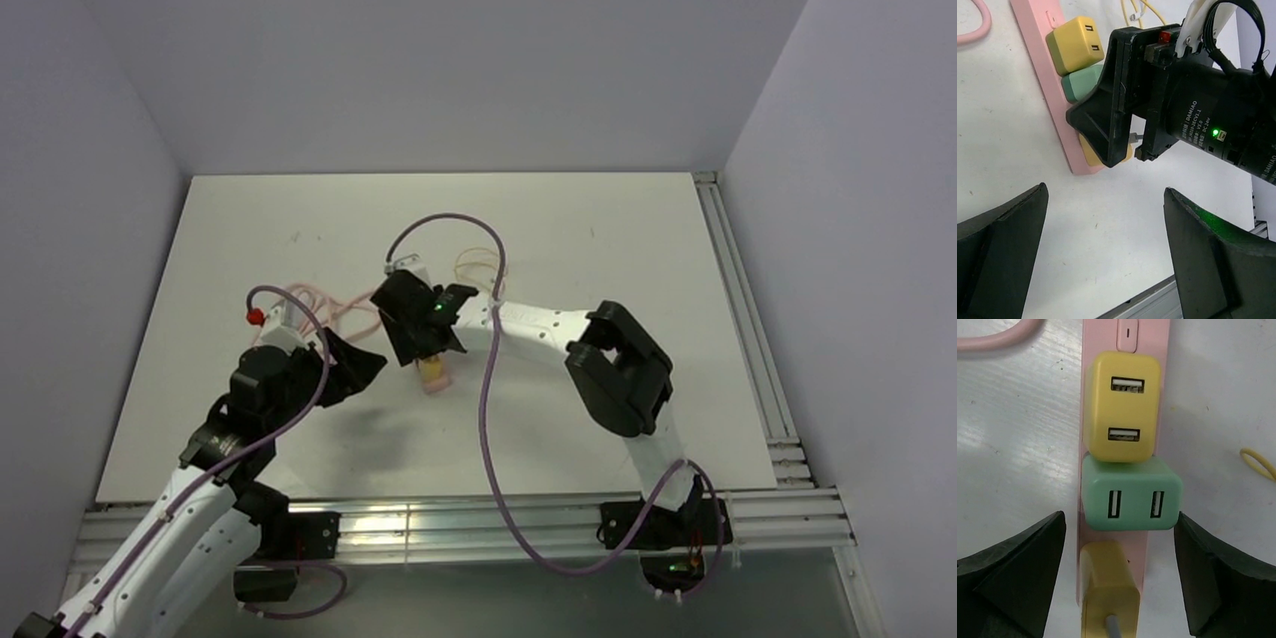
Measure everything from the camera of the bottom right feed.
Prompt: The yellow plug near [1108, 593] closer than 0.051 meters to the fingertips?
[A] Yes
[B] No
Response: A

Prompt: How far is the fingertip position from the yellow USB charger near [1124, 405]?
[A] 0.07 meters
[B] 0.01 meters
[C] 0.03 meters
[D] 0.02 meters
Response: A

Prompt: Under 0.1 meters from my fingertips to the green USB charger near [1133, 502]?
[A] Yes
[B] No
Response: A

